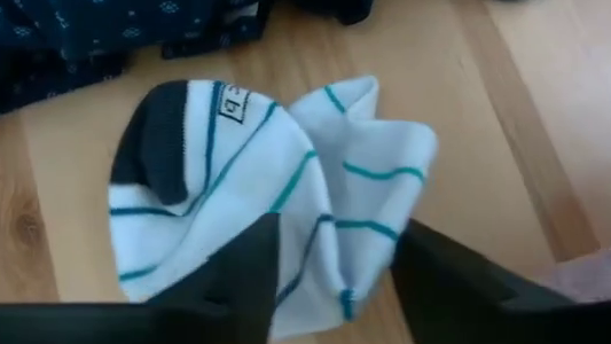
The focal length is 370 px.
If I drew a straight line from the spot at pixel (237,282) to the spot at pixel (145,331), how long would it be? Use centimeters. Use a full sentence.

The straight-line distance between the spot at pixel (237,282) and the spot at pixel (145,331) is 3.1 centimeters.

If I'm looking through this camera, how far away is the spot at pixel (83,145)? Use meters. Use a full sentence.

The spot at pixel (83,145) lies at roughly 0.139 meters from the camera.

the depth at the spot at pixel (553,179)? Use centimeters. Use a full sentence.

From the viewpoint of this photo, the spot at pixel (553,179) is 13.2 centimeters away.

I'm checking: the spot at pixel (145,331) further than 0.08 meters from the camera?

no

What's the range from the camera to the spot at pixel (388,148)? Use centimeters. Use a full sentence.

The distance from the camera to the spot at pixel (388,148) is 9.5 centimeters.

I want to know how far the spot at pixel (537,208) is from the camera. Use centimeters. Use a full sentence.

The spot at pixel (537,208) lies at roughly 13.2 centimeters from the camera.

